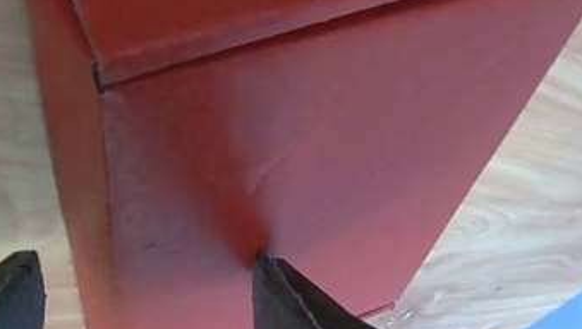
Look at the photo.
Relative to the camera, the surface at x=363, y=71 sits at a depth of 11 centimeters.
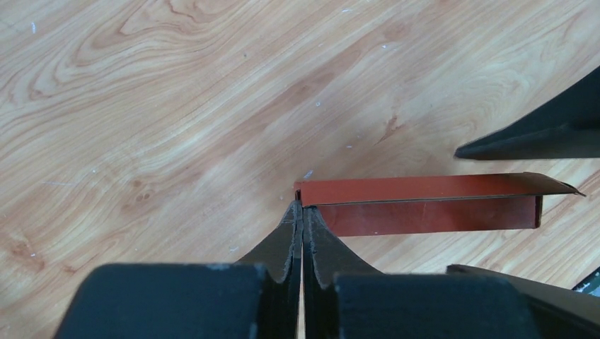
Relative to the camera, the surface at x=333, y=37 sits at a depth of 23 centimeters.
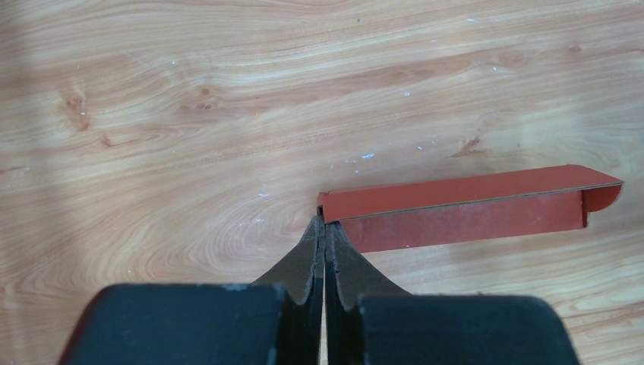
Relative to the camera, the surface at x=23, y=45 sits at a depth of 23 centimeters.
